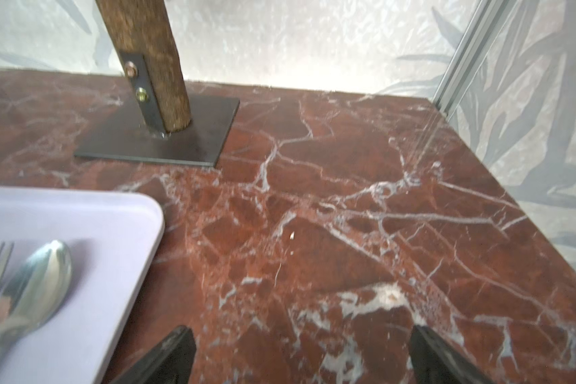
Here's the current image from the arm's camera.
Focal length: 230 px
- Next target the dark plate @ <193, 141>: what gripper-frame move gets the fingertips there? Round it. Write numbers in words.
- Thirteen centimetres to the left / three centimetres up / twenty centimetres forward
